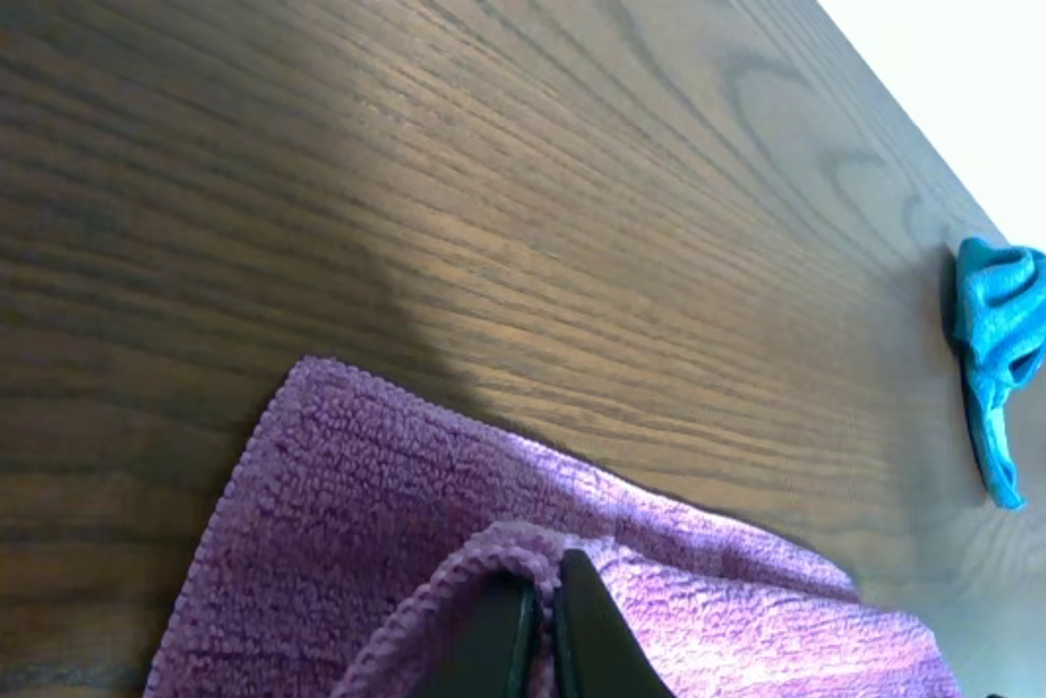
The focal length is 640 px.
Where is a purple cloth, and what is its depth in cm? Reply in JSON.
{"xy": [390, 500], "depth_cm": 13.7}
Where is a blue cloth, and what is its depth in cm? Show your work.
Location: (1011, 305)
Endpoints: (1003, 508), (1011, 248)
Apparent size = √((1011 − 1003)² + (508 − 248)²) = 260 px
Actual size ≈ 20.3 cm
Distance = focal length × actual size ÷ apparent size = 640 × 20.3 ÷ 260 = 50.0 cm
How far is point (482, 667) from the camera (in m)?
0.06
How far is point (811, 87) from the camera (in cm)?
34.3
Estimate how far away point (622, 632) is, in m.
0.07
